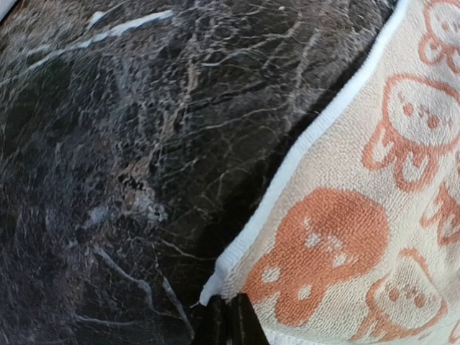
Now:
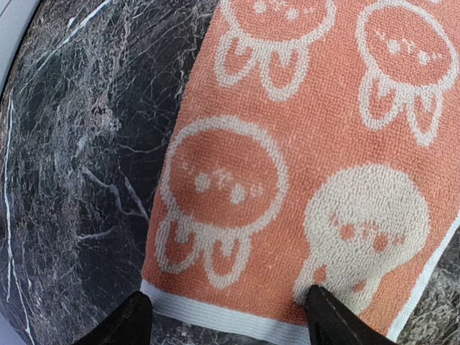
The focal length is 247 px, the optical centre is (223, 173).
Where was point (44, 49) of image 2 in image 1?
[44, 40]
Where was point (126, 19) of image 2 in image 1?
[192, 60]
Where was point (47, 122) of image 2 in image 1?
[35, 157]
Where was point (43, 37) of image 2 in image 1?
[46, 19]
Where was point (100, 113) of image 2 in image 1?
[133, 186]
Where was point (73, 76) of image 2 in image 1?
[90, 109]
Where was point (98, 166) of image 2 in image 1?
[123, 254]
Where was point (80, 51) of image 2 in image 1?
[106, 73]
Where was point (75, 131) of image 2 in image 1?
[87, 194]
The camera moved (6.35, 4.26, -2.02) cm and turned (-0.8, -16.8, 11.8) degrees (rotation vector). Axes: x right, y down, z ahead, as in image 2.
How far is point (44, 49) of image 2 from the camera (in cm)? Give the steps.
Match in image 1: (44, 40)
Lens distortion: too large to triangulate
Depth by eye: about 14.4 cm
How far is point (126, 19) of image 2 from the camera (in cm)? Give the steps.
Match in image 1: (192, 60)
Lens distortion: too large to triangulate
Depth by eye: about 11.9 cm
